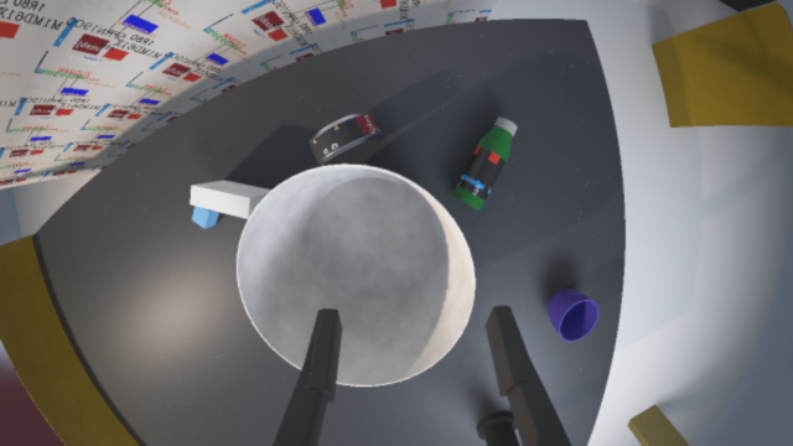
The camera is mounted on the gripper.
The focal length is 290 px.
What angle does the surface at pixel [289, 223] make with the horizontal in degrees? 82
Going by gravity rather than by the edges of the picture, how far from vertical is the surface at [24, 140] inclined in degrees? 0
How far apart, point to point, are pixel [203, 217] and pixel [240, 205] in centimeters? 12
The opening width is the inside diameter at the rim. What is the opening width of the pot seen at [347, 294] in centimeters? 22
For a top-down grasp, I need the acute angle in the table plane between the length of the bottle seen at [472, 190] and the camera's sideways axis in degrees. 63
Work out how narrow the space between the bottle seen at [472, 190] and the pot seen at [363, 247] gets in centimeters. 3
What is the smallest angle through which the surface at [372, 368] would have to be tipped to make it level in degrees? 88
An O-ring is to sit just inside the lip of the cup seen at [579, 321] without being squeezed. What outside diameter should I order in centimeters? 7
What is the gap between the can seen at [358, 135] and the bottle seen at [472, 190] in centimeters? 12
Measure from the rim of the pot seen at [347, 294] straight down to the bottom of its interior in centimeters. 17
